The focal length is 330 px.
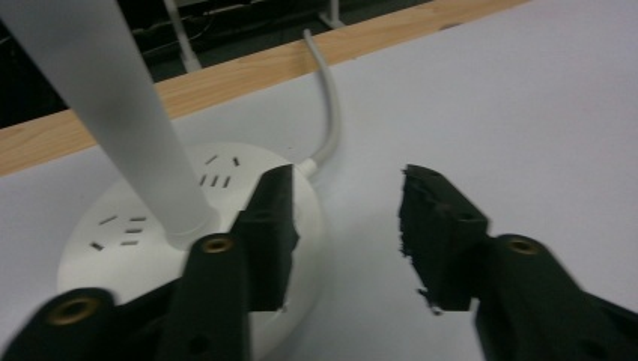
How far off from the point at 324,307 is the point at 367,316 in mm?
20

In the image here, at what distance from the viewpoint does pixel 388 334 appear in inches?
5.45

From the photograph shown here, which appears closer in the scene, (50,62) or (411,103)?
(50,62)

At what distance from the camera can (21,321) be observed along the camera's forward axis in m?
0.150

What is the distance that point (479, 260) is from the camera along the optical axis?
2.96 inches

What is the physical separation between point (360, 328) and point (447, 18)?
14.23 inches

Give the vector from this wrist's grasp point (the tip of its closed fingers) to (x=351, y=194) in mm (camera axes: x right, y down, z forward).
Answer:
(9, 2, 76)

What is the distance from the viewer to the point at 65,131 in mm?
263

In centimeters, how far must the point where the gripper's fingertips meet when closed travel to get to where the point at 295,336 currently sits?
6.9

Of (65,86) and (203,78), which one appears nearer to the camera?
(65,86)

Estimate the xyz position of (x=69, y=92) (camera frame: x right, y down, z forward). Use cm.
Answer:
(-6.3, -2.2, 8.2)

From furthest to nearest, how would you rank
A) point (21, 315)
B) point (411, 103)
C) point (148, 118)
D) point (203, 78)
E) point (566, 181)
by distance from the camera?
1. point (203, 78)
2. point (411, 103)
3. point (566, 181)
4. point (21, 315)
5. point (148, 118)

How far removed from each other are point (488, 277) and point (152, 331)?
0.232 ft

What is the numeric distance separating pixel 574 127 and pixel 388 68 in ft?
0.456

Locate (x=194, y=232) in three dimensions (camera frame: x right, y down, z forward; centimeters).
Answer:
(-5.1, 2.2, 13.4)

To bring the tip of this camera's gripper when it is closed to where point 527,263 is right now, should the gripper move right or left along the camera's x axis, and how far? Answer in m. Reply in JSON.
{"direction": "right", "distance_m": 0.031}

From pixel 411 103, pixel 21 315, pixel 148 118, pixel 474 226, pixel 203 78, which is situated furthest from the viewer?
pixel 203 78

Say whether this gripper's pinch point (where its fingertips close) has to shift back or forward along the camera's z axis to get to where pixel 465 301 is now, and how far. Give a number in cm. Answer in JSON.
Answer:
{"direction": "back", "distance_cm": 3.2}

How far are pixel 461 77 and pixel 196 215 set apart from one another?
0.759 feet

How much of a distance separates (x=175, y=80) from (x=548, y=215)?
0.315 metres

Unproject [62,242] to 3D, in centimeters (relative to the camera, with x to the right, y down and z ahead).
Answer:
(-14.1, 3.5, 17.8)

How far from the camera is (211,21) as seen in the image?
1.693m

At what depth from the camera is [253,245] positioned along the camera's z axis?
7.6 cm

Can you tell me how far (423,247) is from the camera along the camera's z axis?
0.292 feet

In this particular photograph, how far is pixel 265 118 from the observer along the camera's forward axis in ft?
0.774

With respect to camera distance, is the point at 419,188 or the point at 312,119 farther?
the point at 312,119

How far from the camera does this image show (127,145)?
97 mm
